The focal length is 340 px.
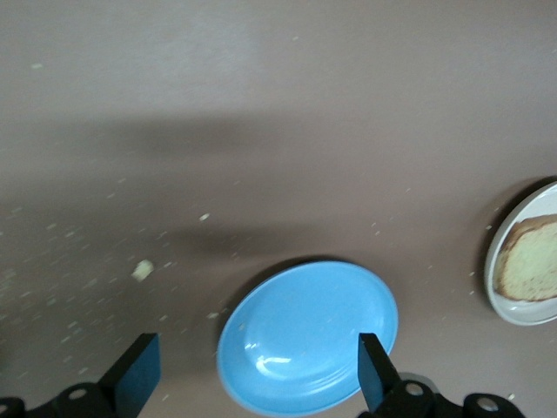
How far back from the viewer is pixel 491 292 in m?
0.397

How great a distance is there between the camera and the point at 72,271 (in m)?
0.296

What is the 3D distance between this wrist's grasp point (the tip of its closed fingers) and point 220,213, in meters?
0.166

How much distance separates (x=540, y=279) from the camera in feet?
1.426

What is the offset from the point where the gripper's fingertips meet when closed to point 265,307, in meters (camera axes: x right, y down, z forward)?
(-0.006, 0.036, 0.183)

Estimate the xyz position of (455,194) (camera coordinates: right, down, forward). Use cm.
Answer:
(19.1, -2.0, 36.9)

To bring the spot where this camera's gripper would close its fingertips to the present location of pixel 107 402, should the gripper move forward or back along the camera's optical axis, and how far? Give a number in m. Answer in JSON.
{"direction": "back", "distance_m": 0.062}

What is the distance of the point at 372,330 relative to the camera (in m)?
0.390

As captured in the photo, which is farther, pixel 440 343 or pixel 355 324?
pixel 440 343

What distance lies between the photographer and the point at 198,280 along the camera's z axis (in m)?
0.328

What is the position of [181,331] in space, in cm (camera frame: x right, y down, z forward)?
(-10.2, 12.1, 34.2)

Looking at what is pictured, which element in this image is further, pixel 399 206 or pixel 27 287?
pixel 399 206

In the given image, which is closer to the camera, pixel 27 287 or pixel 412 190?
pixel 27 287

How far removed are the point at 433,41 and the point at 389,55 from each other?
0.046 m

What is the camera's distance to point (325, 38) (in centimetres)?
28.3

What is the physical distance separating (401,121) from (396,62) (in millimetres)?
54

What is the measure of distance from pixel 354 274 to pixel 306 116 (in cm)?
16.9

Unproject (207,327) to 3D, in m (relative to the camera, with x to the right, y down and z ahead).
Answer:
(-0.076, 0.119, 0.348)

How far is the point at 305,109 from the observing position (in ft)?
0.981

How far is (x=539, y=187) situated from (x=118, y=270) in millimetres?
468

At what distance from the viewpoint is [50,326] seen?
30.7 cm

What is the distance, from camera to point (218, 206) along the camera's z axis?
309mm

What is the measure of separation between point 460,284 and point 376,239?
5.71 inches

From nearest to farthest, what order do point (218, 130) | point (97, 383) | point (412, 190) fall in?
point (97, 383) → point (218, 130) → point (412, 190)

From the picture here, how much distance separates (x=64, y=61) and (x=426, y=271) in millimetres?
404

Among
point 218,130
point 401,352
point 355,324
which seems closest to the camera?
point 218,130

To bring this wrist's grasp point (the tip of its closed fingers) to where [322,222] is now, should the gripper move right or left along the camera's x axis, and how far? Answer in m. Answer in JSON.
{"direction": "right", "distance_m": 0.052}
